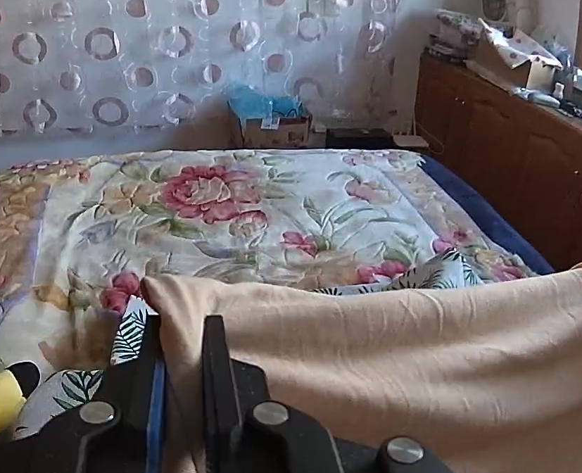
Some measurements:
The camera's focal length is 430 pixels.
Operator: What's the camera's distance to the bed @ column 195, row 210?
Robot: Roughly 105.3 cm.
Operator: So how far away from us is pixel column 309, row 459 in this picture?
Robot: The camera is 6.5 cm from pixel column 309, row 459.
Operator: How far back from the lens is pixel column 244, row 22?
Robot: 176.1 cm from the camera.
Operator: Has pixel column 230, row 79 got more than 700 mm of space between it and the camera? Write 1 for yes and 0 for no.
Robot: 1
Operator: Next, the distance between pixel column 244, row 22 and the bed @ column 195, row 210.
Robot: About 112.8 cm.
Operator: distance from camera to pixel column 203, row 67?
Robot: 179.9 cm.
